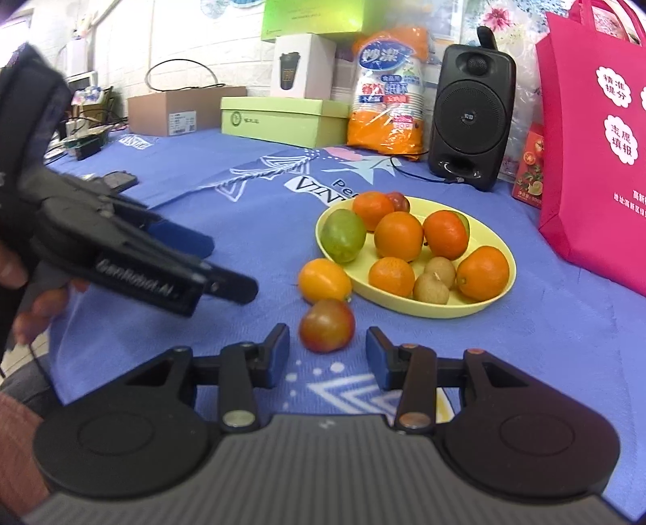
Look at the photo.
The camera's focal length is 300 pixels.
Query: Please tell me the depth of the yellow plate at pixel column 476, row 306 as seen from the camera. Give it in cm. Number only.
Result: 18.5
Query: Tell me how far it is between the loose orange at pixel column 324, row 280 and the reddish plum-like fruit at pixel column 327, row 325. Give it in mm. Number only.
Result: 41
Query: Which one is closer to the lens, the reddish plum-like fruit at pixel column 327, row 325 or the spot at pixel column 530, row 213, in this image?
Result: reddish plum-like fruit at pixel column 327, row 325
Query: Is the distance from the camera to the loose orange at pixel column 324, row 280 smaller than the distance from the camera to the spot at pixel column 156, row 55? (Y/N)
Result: Y
